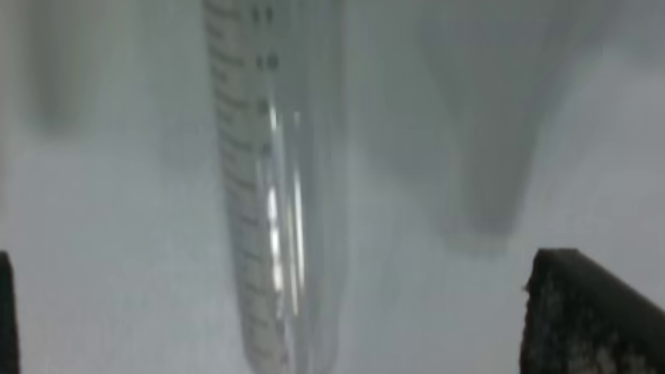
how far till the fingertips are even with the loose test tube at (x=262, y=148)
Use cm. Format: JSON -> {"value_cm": 1.8}
